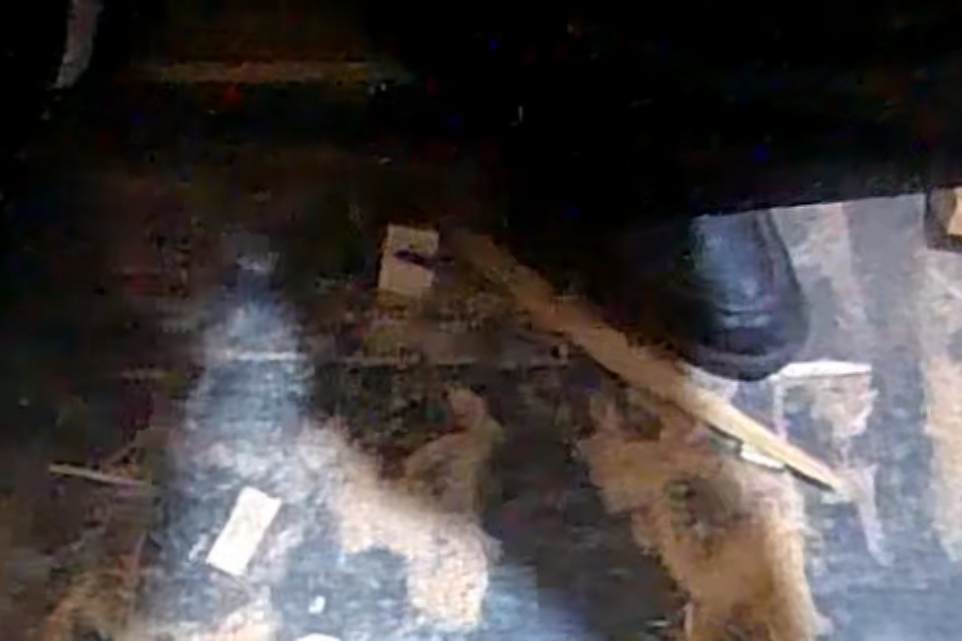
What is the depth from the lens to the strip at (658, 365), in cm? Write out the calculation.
Edges: (447, 236), (832, 490)
Actual size parallel to the image plane ≈ 22.2 cm
Apparent size = √((832 − 447)² + (490 − 236)²) = 461 px
Focal length ≈ 1230 px
Distance from the camera = focal length × actual size / apparent size = 1230 × 22.2 / 461 = 59.2 cm
